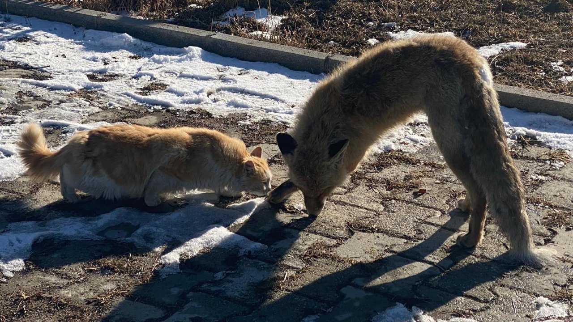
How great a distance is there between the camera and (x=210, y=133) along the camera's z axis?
5527 mm

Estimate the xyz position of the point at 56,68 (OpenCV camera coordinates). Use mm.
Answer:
(-3507, -1417, 8844)

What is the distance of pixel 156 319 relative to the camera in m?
3.77

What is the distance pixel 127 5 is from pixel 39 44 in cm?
206

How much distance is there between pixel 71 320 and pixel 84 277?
0.50 metres

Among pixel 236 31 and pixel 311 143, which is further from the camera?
pixel 236 31

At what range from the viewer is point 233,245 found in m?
4.70

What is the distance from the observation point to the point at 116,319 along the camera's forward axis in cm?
378

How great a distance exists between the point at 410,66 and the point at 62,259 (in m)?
3.25

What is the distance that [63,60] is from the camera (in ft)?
30.0

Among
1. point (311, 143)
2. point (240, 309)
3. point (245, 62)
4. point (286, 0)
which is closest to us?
point (240, 309)

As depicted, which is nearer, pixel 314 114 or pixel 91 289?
pixel 91 289

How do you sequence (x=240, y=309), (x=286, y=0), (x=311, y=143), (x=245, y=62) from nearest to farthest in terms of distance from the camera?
(x=240, y=309) < (x=311, y=143) < (x=245, y=62) < (x=286, y=0)

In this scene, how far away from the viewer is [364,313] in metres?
3.85

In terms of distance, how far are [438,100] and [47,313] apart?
334 centimetres

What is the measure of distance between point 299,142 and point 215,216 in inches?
39.4

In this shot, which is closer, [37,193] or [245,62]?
[37,193]

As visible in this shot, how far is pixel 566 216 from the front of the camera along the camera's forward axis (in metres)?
5.10

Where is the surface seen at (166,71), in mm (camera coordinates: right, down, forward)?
(-1782, -1329, 8625)

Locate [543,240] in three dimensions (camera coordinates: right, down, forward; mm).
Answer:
(2104, 654, 4742)

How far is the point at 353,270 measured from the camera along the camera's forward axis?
14.3ft

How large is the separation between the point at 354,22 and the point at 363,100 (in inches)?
212

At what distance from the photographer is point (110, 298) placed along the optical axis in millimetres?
3988
